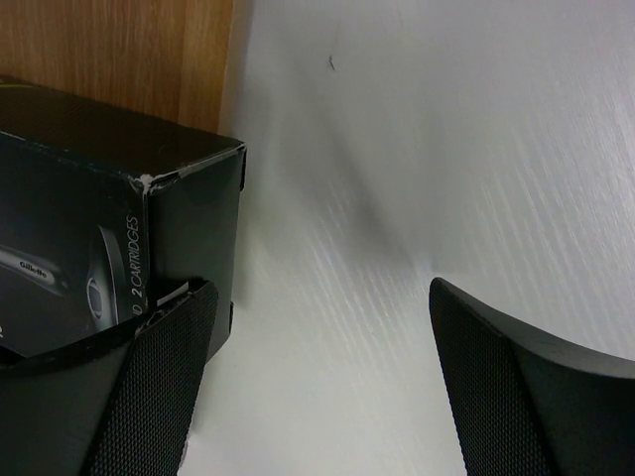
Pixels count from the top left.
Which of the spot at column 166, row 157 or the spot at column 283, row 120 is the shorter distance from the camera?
spot at column 166, row 157
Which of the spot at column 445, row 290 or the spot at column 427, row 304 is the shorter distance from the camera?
spot at column 445, row 290
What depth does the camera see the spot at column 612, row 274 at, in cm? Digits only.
13.6
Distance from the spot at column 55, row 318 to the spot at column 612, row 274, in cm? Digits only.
19.9
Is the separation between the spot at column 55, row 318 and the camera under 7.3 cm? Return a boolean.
false
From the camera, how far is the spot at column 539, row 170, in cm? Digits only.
13.0
